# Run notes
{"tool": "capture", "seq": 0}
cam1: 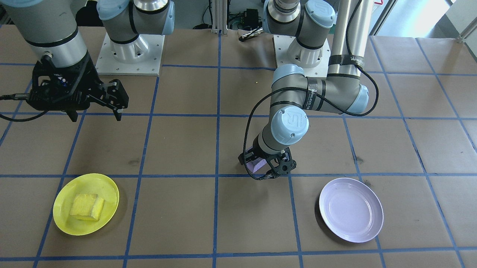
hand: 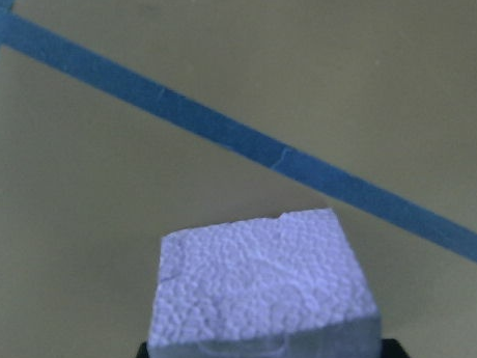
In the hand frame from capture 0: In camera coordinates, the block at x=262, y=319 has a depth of 4.6in.
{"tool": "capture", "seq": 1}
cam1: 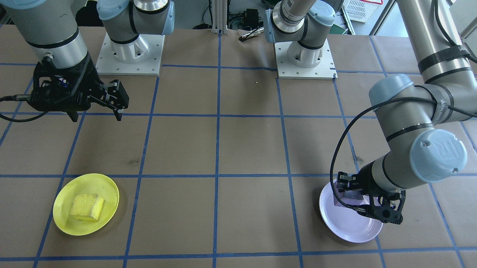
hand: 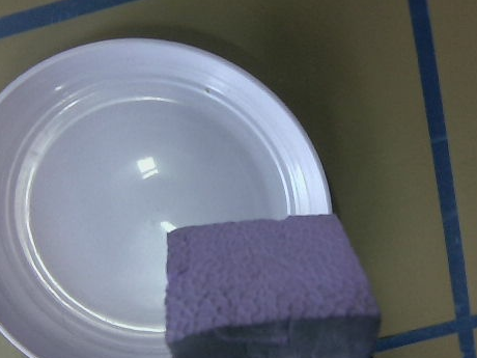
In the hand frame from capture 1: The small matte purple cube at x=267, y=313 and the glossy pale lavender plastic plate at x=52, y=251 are 7.5in apart.
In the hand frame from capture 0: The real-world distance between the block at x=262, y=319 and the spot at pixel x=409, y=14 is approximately 3.9in.
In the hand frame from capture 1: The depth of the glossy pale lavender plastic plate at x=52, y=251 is 10.8in.
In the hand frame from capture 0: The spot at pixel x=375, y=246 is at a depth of 6.8in.
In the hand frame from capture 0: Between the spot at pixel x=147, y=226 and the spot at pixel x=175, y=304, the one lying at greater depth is the spot at pixel x=147, y=226.
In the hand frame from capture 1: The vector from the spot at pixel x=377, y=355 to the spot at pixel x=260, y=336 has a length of 8.7in.
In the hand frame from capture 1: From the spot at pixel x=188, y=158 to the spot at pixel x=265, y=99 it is 2.2in.
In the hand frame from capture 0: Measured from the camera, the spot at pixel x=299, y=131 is 6.2in away.
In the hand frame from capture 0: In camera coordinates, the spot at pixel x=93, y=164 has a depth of 6.3in.
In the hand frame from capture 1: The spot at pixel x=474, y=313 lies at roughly 11.9in from the camera.
